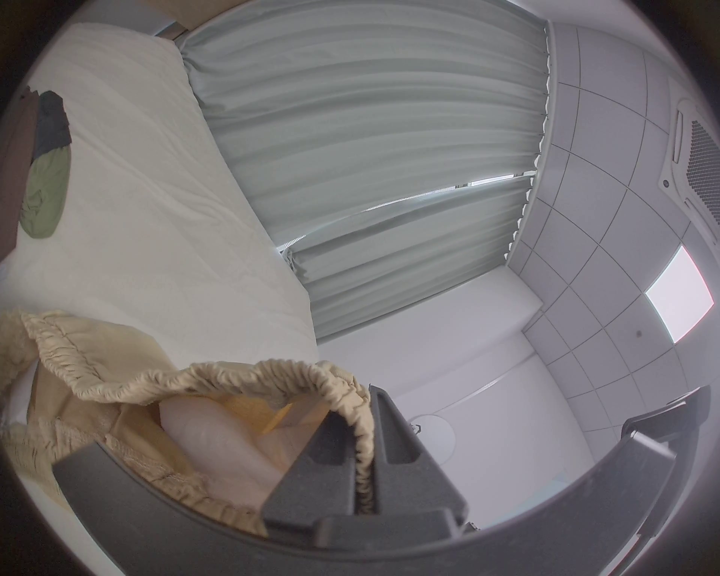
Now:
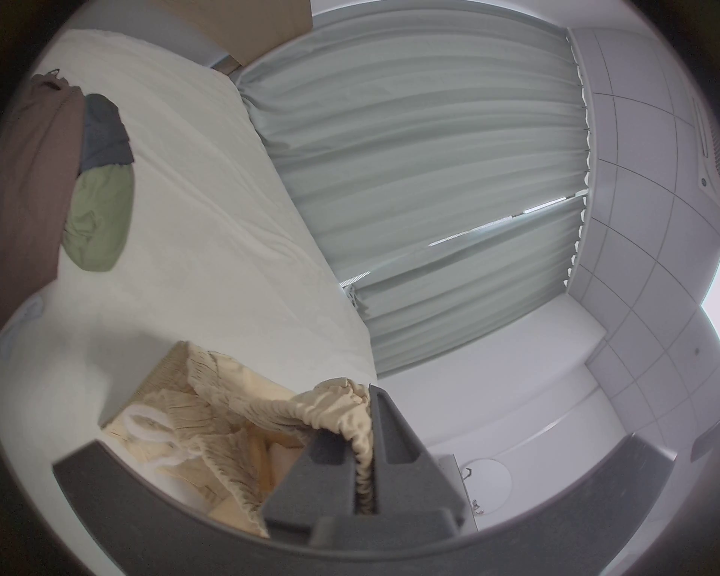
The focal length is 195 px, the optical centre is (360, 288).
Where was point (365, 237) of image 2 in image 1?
[301, 200]
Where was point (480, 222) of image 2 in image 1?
[419, 190]
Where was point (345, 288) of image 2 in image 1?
[283, 252]
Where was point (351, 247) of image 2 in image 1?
[287, 209]
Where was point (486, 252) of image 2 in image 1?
[424, 220]
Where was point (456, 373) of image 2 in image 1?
[398, 335]
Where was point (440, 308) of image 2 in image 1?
[380, 272]
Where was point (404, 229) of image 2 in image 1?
[341, 192]
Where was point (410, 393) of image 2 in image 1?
[354, 354]
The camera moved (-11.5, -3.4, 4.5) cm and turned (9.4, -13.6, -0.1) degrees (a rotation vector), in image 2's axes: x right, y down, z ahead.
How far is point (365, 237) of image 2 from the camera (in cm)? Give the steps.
Same point in image 1: (301, 200)
Lens distortion: too large to triangulate
Estimated depth ≈ 120.9 cm
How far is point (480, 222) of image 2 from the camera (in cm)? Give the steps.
Same point in image 1: (419, 190)
Lens distortion: too large to triangulate
Estimated depth ≈ 120.4 cm
